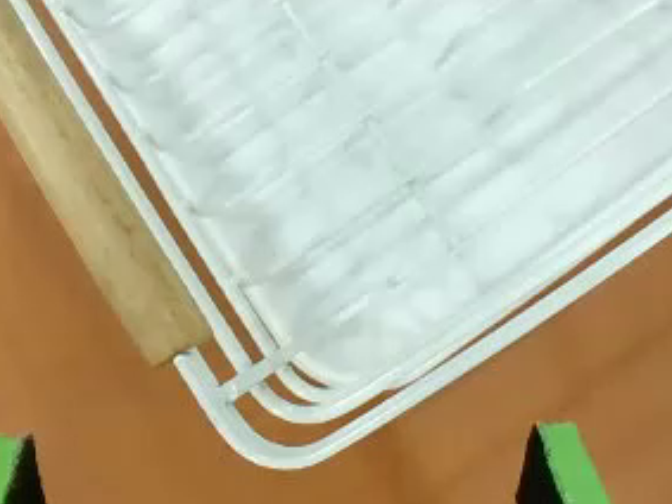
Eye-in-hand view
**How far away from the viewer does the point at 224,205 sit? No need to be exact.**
Measured from the camera, the point at 224,205 is 29 centimetres away.

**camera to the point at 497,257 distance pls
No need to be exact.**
The point at 497,257 has a depth from the camera of 28 centimetres.

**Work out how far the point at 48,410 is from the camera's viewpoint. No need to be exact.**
The depth of the point at 48,410 is 30 centimetres.

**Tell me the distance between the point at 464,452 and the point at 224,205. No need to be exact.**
The point at 464,452 and the point at 224,205 sit about 12 centimetres from each other.

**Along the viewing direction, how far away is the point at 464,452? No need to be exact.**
From the lens, the point at 464,452 is about 29 centimetres away.

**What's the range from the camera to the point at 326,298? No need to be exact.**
From where the picture was taken, the point at 326,298 is about 29 centimetres away.

